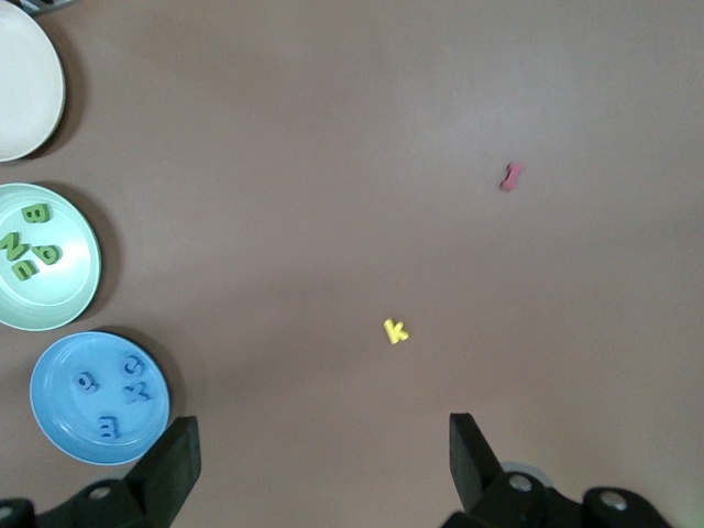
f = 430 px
The spot at (x=466, y=462) is how far from the spot at (x=550, y=99)? Measure in cm. Leave out the unit.
51.3
Measure how far the spot at (x=433, y=83) and the spot at (x=495, y=17) are from each other. Measure in cm. Leave out the unit.
10.3
Who's farther from the camera here, the spot at (x=466, y=462) or the spot at (x=550, y=99)?
spot at (x=550, y=99)
What distance separates the spot at (x=535, y=182) from the camera? Measure in cm. Leave out the unit.
53.1
